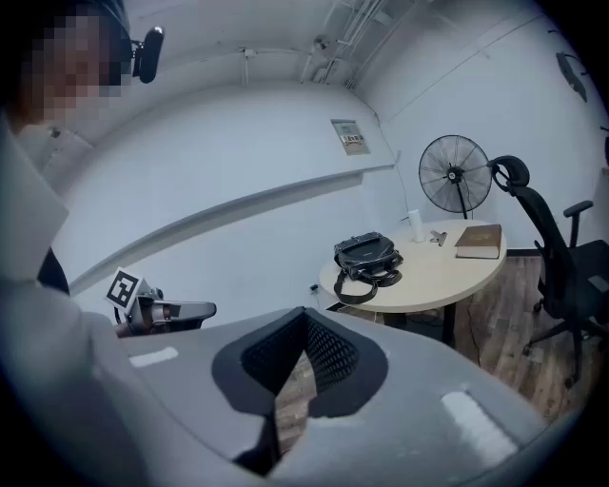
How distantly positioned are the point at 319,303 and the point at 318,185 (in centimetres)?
127.7

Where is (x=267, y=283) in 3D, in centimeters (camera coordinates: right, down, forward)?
(-34.6, 40.7, 129.5)

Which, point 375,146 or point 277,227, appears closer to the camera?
point 277,227

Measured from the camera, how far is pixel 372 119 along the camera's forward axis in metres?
1.593

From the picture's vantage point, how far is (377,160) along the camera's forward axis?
157.3 centimetres

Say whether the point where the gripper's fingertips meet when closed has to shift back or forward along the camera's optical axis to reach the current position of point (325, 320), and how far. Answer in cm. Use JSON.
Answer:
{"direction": "back", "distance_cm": 2.1}

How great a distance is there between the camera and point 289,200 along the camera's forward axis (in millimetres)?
1382

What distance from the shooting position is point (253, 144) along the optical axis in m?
1.150

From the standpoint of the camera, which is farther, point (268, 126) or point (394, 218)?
point (394, 218)

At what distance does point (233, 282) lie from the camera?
119.0 cm

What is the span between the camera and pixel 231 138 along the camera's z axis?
1.087 meters

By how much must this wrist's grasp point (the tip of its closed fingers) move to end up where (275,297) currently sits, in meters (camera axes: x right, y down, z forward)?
(-0.274, 0.492, 1.207)

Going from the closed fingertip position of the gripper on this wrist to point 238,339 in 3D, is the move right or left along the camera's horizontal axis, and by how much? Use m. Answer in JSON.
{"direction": "left", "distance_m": 0.026}

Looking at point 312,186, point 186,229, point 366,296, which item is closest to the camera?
point 366,296

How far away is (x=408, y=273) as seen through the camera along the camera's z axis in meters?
0.442

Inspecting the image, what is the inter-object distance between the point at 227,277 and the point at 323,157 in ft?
4.887

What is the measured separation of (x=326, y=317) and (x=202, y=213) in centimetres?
134.5

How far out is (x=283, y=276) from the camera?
1343 millimetres

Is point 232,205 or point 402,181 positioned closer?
point 232,205

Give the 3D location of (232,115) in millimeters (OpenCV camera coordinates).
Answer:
(-722, -1256, 1078)

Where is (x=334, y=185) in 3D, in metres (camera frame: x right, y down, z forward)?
(0.334, -0.626, 1.535)

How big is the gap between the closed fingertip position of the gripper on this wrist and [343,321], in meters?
0.040

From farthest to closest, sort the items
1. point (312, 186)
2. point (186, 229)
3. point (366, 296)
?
1. point (312, 186)
2. point (186, 229)
3. point (366, 296)

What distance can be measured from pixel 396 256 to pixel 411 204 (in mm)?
1622

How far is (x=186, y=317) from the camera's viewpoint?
160 mm

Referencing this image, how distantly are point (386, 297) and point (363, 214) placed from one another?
55.35 inches

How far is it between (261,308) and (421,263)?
51.33 inches
